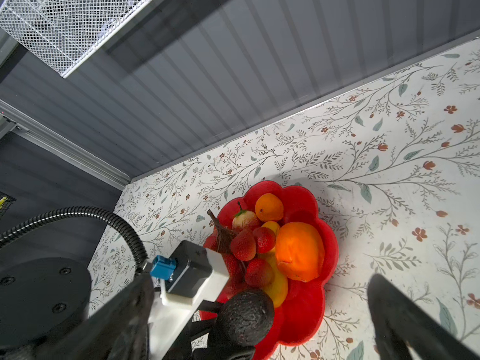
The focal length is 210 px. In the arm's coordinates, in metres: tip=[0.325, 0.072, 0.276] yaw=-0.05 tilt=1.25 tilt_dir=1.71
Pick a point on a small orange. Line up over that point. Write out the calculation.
Small orange: at (269, 205)
Going straight down, the gripper lands at: (363, 337)
Gap right in the image: about -0.093 m
Gap up in the image: about 0.172 m
Image right, in the arm's axes = (cos(yaw), sin(yaw)) = (cos(-0.05), sin(-0.05)) = (0.999, -0.050)
Image up, in the arm's axes = (-sin(yaw), cos(yaw)) = (0.050, 0.999)
Move = gap right * image right + gap up * image up = -0.093 * (0.999, -0.050) + 0.172 * (0.050, 0.999) = (-0.084, 0.176) m
Target = tip + move = (0.325, 0.072) + (-0.084, 0.176) = (0.241, 0.248) m
Distance to move = sqrt((-0.084)^2 + 0.176^2) = 0.195 m
Lined up before moving (within 0.02 m)? 0.195 >= 0.02, so no
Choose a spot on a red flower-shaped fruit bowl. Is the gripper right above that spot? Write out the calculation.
Red flower-shaped fruit bowl: at (298, 315)
Going straight down, the gripper lands at: (363, 337)
Gap right in the image: about -0.075 m
Gap up in the image: about 0.025 m
Image right, in the arm's axes = (cos(yaw), sin(yaw)) = (cos(-0.05), sin(-0.05)) = (0.999, -0.050)
Image up, in the arm's axes = (-sin(yaw), cos(yaw)) = (0.050, 0.999)
Move = gap right * image right + gap up * image up = -0.075 * (0.999, -0.050) + 0.025 * (0.050, 0.999) = (-0.074, 0.029) m
Target = tip + move = (0.325, 0.072) + (-0.074, 0.029) = (0.251, 0.101) m
Distance to move = sqrt((-0.074)^2 + 0.029^2) = 0.079 m
Lined up (within 0.02 m)? 0.079 >= 0.02, so no
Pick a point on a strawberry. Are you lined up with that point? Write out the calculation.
Strawberry: at (260, 275)
Going straight down, the gripper lands at: (363, 337)
Gap right in the image: about -0.104 m
Gap up in the image: about 0.065 m
Image right, in the arm's axes = (cos(yaw), sin(yaw)) = (cos(-0.05), sin(-0.05)) = (0.999, -0.050)
Image up, in the arm's axes = (-sin(yaw), cos(yaw)) = (0.050, 0.999)
Move = gap right * image right + gap up * image up = -0.104 * (0.999, -0.050) + 0.065 * (0.050, 0.999) = (-0.101, 0.070) m
Target = tip + move = (0.325, 0.072) + (-0.101, 0.070) = (0.224, 0.142) m
Distance to move = sqrt((-0.101)^2 + 0.070^2) = 0.123 m
Lined up (within 0.02 m)? 0.123 >= 0.02, so no
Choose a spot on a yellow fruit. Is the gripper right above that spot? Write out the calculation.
Yellow fruit: at (275, 290)
Going straight down, the gripper lands at: (363, 337)
Gap right in the image: about -0.097 m
Gap up in the image: about 0.052 m
Image right, in the arm's axes = (cos(yaw), sin(yaw)) = (cos(-0.05), sin(-0.05)) = (0.999, -0.050)
Image up, in the arm's axes = (-sin(yaw), cos(yaw)) = (0.050, 0.999)
Move = gap right * image right + gap up * image up = -0.097 * (0.999, -0.050) + 0.052 * (0.050, 0.999) = (-0.094, 0.057) m
Target = tip + move = (0.325, 0.072) + (-0.094, 0.057) = (0.231, 0.129) m
Distance to move = sqrt((-0.094)^2 + 0.057^2) = 0.110 m
Lined up (within 0.02 m)? 0.110 >= 0.02, so no
